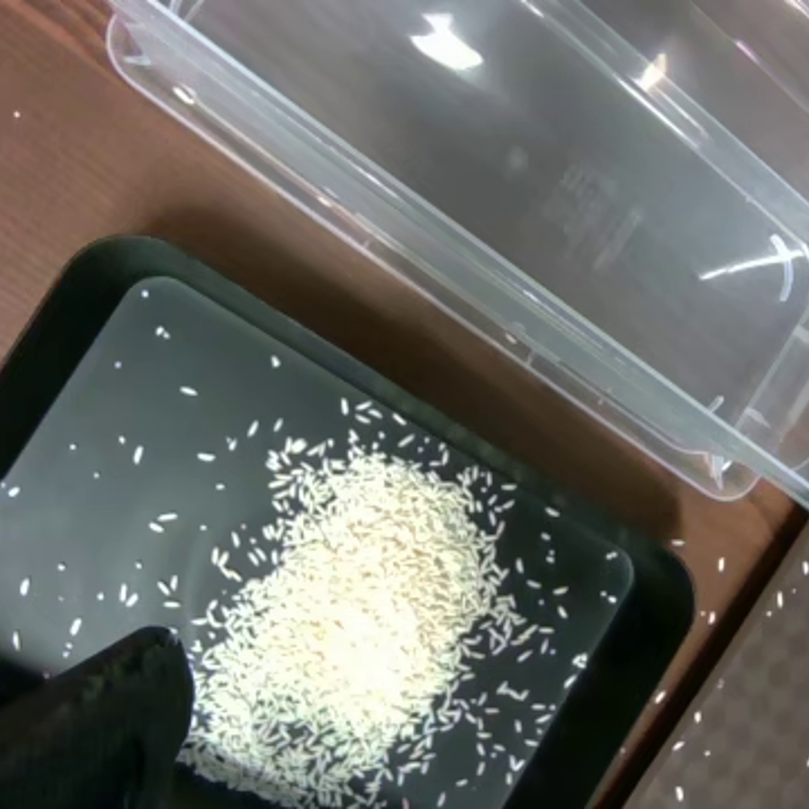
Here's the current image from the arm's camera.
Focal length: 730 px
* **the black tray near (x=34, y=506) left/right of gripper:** left
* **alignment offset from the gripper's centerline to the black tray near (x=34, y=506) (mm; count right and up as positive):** [-173, -81]
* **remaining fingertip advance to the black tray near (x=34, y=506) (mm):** 156
